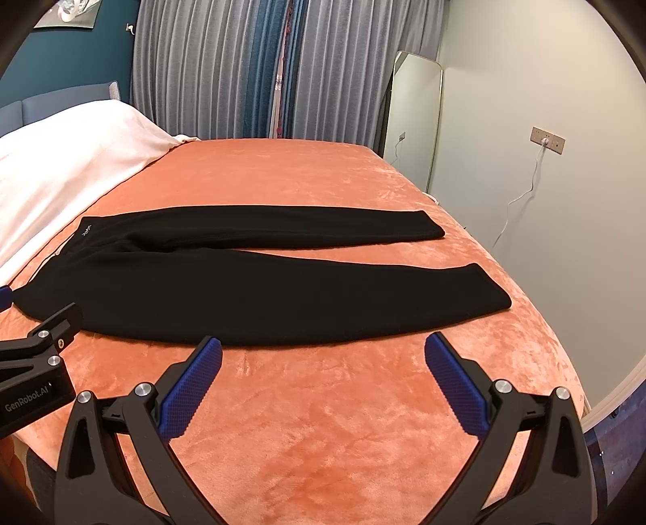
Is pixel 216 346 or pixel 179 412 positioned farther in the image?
pixel 216 346

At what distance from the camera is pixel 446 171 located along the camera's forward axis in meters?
1.67

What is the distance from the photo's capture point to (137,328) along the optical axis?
24.8cm

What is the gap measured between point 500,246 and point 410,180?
129.7cm

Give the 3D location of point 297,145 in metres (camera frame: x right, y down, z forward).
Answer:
(-0.123, -0.663, 1.289)

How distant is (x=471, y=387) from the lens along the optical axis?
6.9 centimetres

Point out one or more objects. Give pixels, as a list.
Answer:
- socket plate (548, 140)
- leaning mirror (412, 121)
- cream wall (545, 81)

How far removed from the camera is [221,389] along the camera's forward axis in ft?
0.71

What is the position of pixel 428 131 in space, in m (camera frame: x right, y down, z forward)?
(0.984, -1.181, 1.863)

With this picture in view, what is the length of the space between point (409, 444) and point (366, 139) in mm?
2055

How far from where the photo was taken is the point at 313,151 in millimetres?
1164

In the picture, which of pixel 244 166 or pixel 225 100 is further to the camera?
pixel 225 100

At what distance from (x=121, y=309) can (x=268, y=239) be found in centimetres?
26.9

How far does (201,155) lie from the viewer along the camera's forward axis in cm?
104.7

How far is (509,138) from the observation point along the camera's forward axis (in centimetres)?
97.7

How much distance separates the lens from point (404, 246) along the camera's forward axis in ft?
1.61

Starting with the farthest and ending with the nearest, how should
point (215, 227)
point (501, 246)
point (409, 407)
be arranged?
point (501, 246), point (215, 227), point (409, 407)

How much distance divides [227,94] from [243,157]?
3.649 ft
